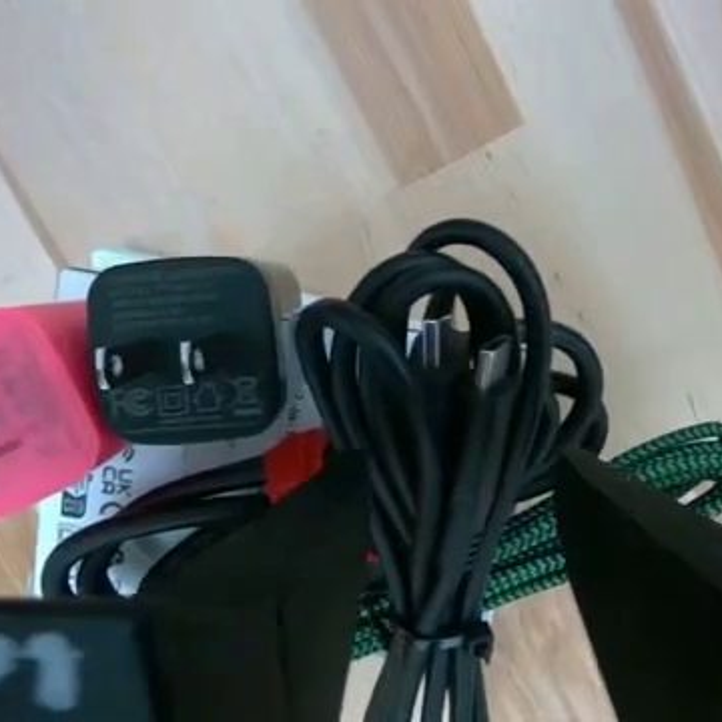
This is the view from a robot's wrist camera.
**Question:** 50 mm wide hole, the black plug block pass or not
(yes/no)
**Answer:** yes

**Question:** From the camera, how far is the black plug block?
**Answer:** 110 mm

